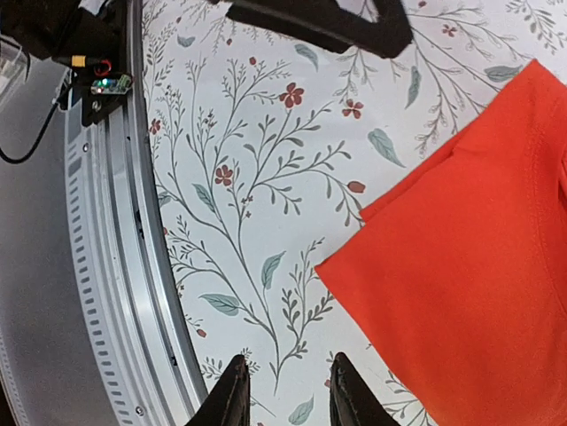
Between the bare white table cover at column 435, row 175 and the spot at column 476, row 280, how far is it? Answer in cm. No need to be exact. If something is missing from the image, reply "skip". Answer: skip
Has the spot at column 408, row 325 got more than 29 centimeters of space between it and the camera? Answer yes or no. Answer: No
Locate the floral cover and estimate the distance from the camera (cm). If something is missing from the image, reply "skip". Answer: column 258, row 177, 21 centimeters
